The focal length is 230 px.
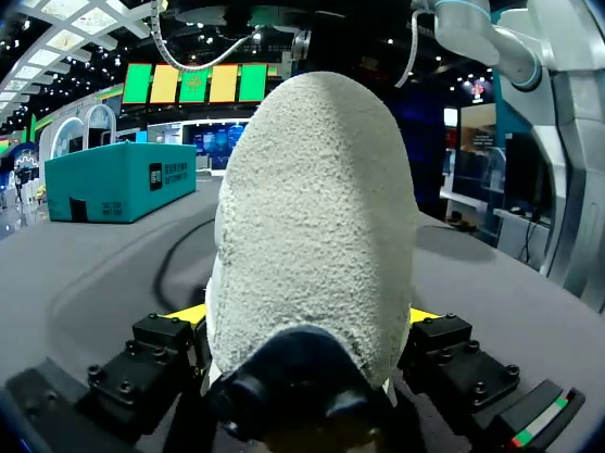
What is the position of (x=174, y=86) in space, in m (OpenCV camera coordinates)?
(-3.289, -3.516, 4.358)

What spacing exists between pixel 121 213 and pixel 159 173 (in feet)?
0.447

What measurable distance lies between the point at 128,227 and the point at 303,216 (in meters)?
0.379

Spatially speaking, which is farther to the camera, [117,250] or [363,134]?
[117,250]

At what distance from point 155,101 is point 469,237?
6452 millimetres

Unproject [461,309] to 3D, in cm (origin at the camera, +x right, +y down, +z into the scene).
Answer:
(13.4, 7.1, 15.2)

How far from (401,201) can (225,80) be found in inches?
251.81

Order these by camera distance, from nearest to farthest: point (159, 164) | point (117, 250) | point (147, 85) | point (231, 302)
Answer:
point (231, 302), point (117, 250), point (159, 164), point (147, 85)

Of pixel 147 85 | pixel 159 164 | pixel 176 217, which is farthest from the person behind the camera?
pixel 147 85

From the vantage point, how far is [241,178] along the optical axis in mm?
67

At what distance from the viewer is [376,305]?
2.32 inches

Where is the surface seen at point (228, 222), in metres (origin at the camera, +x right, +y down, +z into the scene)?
(-0.022, -0.001, 0.066)

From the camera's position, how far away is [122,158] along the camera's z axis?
0.285m

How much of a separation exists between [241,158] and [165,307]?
14.2 centimetres

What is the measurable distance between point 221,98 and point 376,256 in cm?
627.5

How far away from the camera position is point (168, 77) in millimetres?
4170

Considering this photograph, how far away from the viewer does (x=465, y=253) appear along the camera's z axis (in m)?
0.266

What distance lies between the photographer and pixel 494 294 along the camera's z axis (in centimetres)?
16.3

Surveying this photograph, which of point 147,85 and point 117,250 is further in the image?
point 147,85

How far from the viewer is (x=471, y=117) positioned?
10.568 feet

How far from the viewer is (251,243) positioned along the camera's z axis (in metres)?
0.063

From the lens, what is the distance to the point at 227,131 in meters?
5.184
